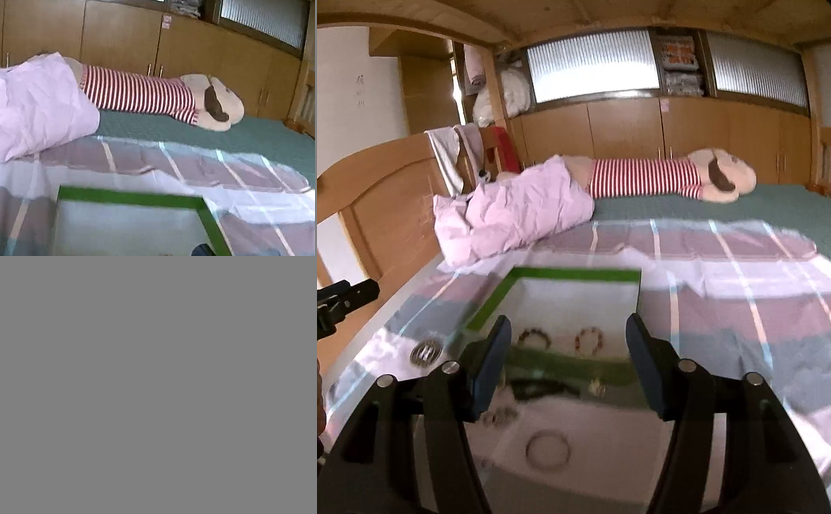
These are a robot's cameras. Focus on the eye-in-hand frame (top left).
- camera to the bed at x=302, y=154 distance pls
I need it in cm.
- About 121.3 cm
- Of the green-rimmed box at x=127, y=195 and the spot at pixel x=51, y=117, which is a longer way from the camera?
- The spot at pixel x=51, y=117
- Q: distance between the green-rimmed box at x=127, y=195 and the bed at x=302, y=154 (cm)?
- About 108.7 cm
